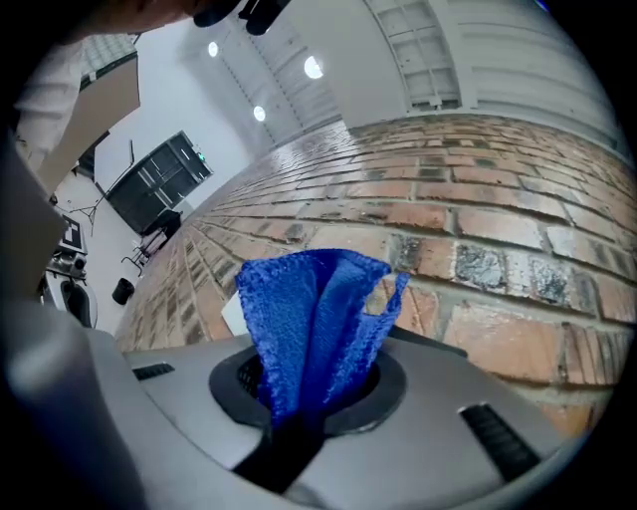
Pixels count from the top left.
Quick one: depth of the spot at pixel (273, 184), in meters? 0.570 m
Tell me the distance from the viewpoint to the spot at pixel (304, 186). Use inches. 15.3 in
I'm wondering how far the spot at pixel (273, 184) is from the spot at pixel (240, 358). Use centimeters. 62.7 cm
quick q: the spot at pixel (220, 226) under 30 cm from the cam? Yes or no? no
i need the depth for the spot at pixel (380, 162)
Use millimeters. 300 mm
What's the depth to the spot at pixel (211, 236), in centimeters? 50.6 cm
